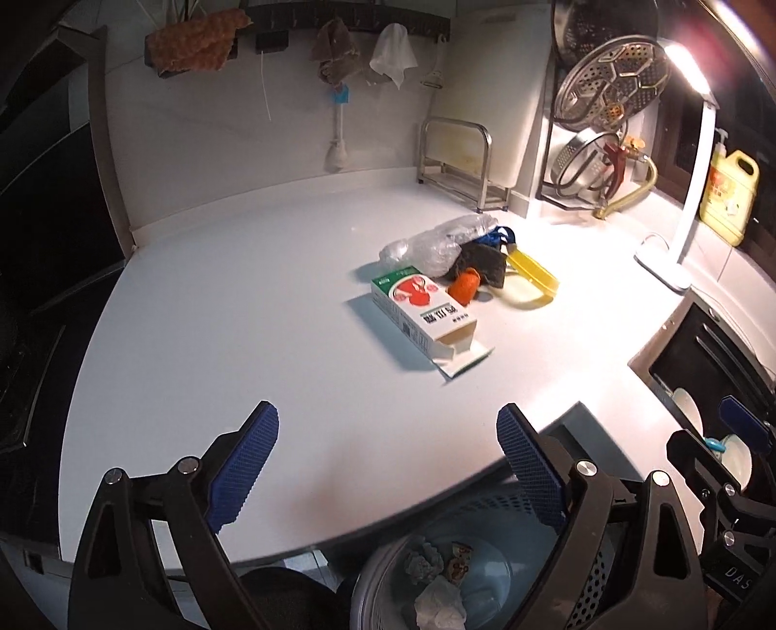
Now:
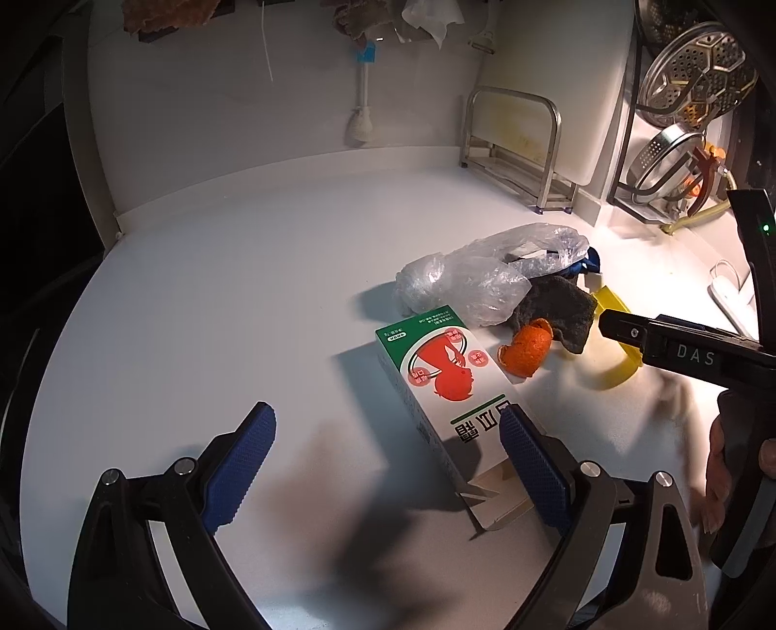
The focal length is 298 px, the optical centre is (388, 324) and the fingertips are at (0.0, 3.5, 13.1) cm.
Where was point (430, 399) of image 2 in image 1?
[408, 306]
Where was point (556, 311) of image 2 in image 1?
[481, 265]
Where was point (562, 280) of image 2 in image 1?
[484, 246]
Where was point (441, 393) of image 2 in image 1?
[413, 303]
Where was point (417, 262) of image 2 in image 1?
[391, 244]
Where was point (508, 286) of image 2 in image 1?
[446, 249]
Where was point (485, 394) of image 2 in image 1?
[438, 302]
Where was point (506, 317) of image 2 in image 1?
[448, 268]
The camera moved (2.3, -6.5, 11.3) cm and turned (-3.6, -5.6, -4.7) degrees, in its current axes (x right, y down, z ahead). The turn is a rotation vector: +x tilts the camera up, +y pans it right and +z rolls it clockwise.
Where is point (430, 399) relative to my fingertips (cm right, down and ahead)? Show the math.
Same point in image 1: (408, 306)
Lens distortion: small
Corrected for the turn = (408, 306) rotated by (3.6, 5.6, 4.7) degrees = (440, 290)
Parallax in y = 290 − 399 = -109 px
Pixels from centre = 290 − 324 = -34 px
Depth = (focal length × move down − pixels from centre × move ahead) ÷ parallax = (298 × (-6.5) − (-34) × 11.3) ÷ (-109) = (-1937 − (-384.2)) ÷ (-109) = -1552.8 ÷ (-109) = 14.2 cm
Right of the camera = (x − centre x) × depth ÷ focal length = (430 − 388) × 14.2 ÷ 298 = 2.0 cm
Down from the camera = (y − centre y) × depth ÷ focal length = (399 − 324) × 14.2 ÷ 298 = 3.6 cm
Offset = (right, down, depth) − fingertips = (2.0, 3.6, 14.2) − (0.0, 3.5, 13.1) = (2.0, 0.1, 1.1) cm
Between the fingers? maybe
